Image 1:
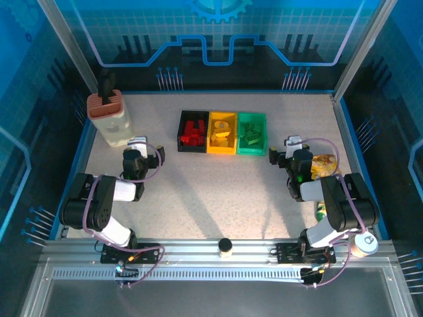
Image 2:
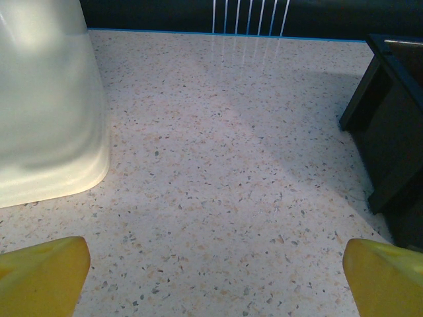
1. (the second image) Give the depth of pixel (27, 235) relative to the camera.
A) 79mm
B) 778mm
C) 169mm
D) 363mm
C
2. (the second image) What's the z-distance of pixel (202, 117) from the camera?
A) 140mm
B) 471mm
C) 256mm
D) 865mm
C
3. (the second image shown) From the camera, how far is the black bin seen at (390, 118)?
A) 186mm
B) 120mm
A
